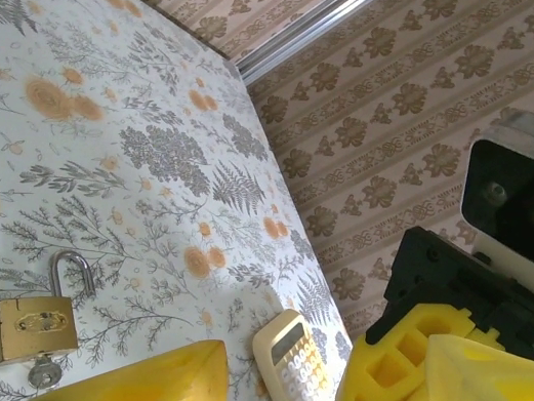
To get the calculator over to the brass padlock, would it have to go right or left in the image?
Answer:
Left
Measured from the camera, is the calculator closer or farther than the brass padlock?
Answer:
Farther
